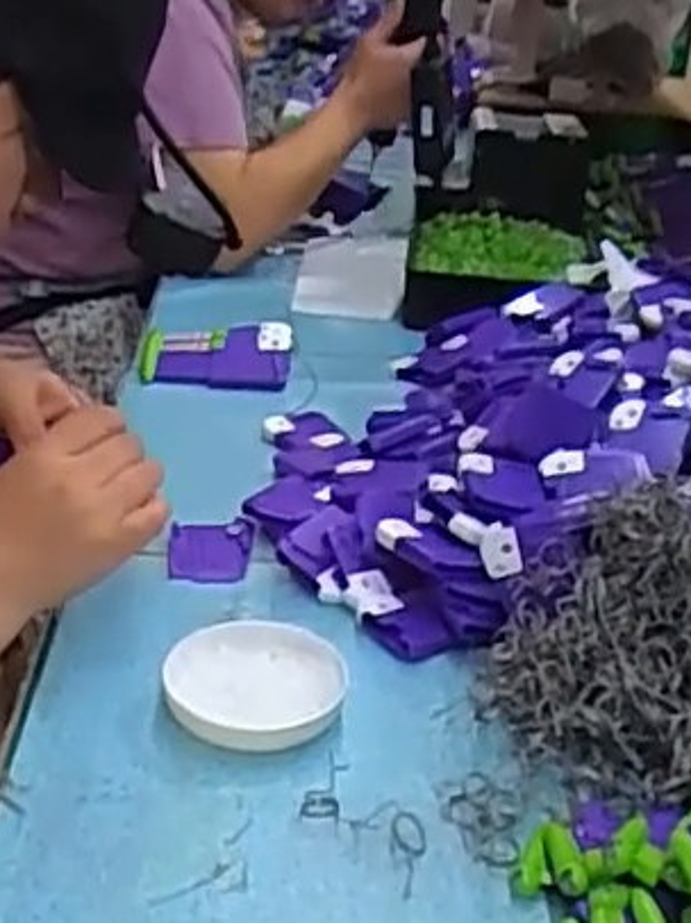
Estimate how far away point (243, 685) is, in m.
0.641
